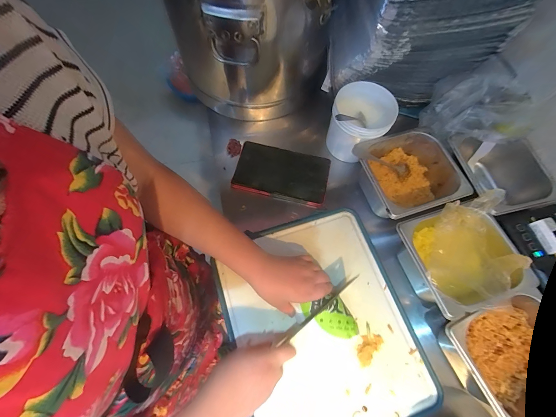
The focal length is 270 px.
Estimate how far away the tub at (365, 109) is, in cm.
57.0
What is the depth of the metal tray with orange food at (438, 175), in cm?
52.9
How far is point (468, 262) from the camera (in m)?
0.41
